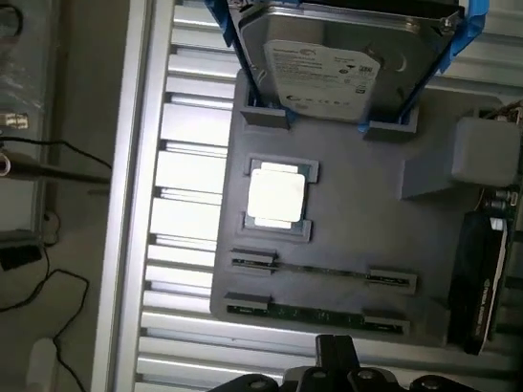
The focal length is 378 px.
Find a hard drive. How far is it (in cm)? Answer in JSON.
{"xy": [334, 57], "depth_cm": 19.1}
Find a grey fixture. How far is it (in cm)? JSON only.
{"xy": [383, 224], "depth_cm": 30.3}
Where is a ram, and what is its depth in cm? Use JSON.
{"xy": [311, 316], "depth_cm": 30.6}
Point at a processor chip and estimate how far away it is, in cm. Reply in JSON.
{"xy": [277, 197], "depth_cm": 29.0}
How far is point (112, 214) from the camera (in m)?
0.311
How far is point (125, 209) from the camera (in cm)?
31.3
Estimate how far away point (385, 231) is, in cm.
30.3
